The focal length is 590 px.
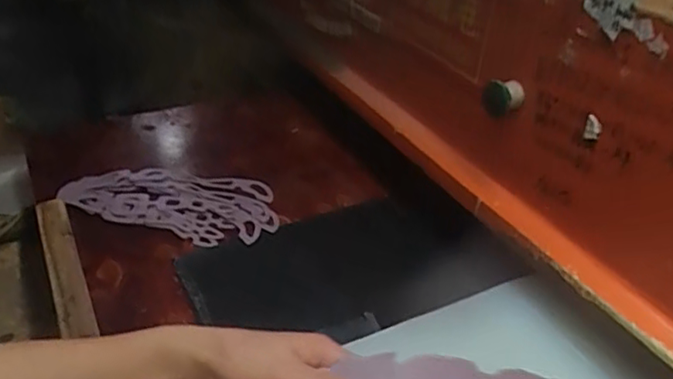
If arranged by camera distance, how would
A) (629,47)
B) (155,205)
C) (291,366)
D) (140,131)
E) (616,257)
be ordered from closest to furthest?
(291,366) → (629,47) → (616,257) → (155,205) → (140,131)

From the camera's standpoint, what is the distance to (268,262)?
0.70 metres

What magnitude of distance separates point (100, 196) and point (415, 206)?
40.8cm

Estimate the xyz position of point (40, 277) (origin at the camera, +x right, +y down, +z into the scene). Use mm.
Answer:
(-424, 126, 851)

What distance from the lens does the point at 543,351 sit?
60.0 cm

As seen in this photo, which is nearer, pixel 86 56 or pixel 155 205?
pixel 155 205

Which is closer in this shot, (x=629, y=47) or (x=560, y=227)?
(x=629, y=47)

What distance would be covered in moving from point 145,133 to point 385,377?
714mm

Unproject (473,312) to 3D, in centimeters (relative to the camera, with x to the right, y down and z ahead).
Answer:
(14.3, 13.0, 62.4)

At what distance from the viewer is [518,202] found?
2.054 feet

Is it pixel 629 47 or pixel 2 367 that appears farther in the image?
pixel 629 47

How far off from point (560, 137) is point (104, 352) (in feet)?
1.36

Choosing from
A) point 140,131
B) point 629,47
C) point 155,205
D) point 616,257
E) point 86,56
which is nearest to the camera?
point 629,47

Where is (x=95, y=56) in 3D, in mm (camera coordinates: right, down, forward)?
(-580, -319, 1429)

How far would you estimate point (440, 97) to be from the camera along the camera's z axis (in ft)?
2.12

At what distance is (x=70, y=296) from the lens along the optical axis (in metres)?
0.60

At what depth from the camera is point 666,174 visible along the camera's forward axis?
44.7 centimetres

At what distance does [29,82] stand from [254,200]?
36.61 inches

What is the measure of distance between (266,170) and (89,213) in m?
0.27

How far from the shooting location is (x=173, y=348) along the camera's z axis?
357 mm

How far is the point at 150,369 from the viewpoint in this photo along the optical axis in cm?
35.8

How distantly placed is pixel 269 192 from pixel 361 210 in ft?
0.42

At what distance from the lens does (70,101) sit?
54.69 inches
